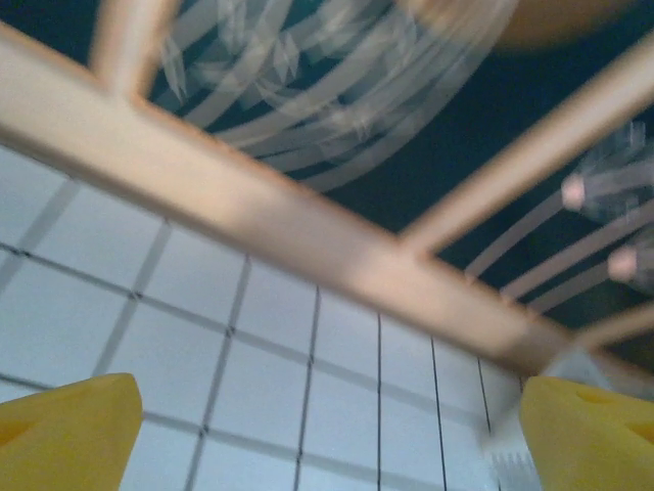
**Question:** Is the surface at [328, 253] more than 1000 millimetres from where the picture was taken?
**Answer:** no

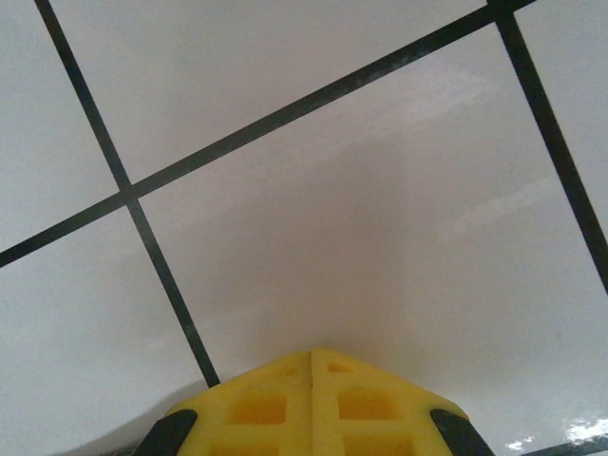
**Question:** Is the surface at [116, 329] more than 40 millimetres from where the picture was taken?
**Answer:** yes

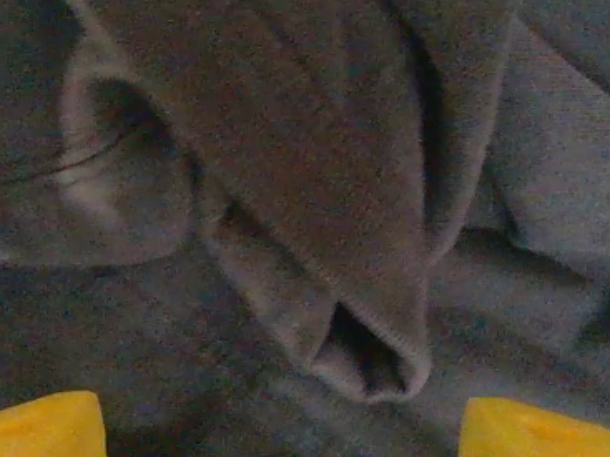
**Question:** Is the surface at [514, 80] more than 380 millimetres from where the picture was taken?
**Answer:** no

